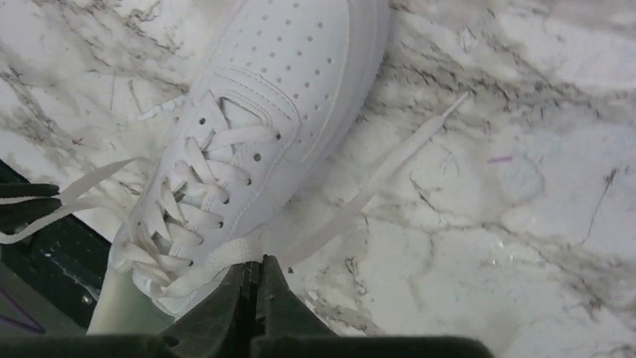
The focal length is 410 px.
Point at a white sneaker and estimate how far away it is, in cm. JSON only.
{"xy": [285, 80], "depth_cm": 19.5}
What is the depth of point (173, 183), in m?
0.212
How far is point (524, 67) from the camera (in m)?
0.203
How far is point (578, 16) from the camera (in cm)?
18.7
